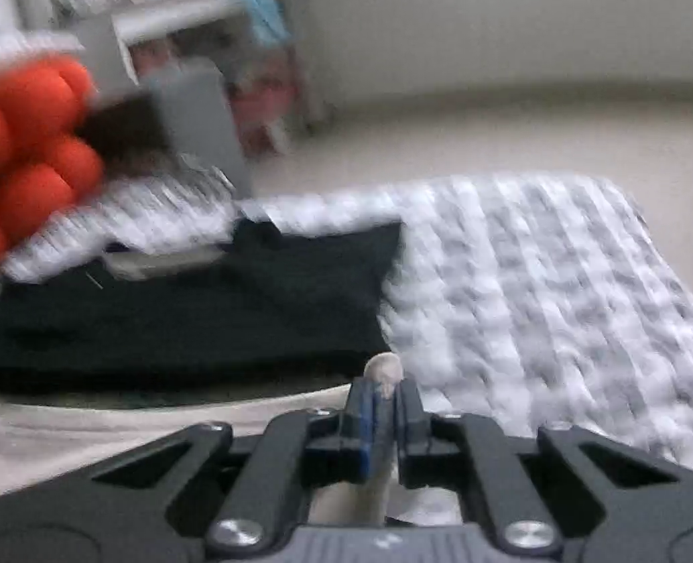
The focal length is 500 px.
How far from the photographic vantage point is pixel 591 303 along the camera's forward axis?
0.247m

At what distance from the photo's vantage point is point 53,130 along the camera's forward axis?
0.594m

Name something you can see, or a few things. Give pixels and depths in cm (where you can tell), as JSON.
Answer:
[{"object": "cream garment", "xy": [46, 428]}, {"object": "folded black garment", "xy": [180, 306], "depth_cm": 31.8}]

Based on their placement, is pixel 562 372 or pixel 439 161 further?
pixel 439 161

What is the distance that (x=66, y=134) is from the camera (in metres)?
0.651

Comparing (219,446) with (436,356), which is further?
(436,356)

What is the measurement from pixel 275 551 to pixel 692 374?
0.723 feet

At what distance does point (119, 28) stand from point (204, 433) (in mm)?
1358

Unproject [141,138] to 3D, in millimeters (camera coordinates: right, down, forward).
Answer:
(-320, -218, 703)

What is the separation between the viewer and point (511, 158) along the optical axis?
146.1 cm

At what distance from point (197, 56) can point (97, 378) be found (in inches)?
72.51

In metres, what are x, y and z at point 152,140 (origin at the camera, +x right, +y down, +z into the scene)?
(-0.299, -0.212, 0.701)

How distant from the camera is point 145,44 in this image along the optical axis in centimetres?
148.6

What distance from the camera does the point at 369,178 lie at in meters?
1.568

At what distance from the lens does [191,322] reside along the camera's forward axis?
295 mm

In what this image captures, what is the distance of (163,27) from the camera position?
125.9 cm

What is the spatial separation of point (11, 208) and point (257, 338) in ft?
1.660

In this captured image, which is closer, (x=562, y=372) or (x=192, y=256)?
(x=562, y=372)
